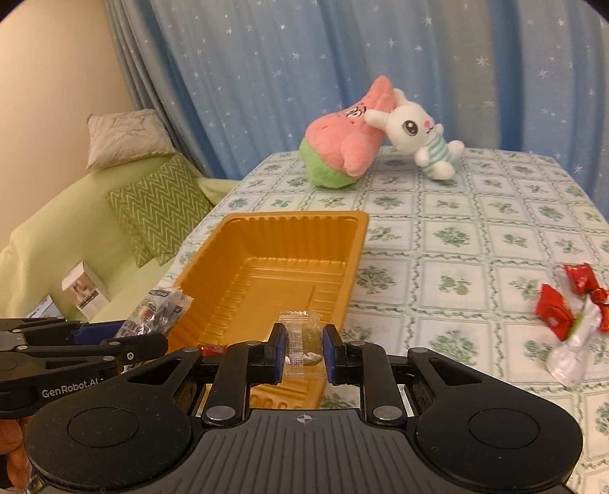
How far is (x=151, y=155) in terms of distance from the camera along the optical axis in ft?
3.696

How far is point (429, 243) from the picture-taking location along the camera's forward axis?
0.364 metres

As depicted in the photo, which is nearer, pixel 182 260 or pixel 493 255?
pixel 493 255

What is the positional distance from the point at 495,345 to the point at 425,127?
1.257 feet

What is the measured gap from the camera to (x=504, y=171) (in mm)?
466

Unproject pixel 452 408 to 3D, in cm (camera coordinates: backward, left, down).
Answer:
(-5.4, -3.5, 3.4)

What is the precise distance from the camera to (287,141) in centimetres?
98.4

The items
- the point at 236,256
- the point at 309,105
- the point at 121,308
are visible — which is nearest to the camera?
the point at 236,256

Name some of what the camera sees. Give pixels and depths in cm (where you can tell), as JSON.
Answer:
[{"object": "small clear packet", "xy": [303, 334]}, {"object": "flowered tablecloth", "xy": [476, 236], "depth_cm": 35.0}, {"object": "starry blue curtain", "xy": [343, 57], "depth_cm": 71.4}]

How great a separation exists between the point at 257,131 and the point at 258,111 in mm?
96

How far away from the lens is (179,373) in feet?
0.238

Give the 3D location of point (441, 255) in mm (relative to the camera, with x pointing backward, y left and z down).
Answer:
(-342, -181, -10)

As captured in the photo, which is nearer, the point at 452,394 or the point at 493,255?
the point at 452,394

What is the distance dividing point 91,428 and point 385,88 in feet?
1.871

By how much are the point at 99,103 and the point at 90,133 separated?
0.728 ft

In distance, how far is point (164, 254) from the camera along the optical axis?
1.108m

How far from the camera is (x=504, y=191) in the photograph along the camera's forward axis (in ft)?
1.358

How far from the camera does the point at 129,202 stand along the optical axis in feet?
3.340
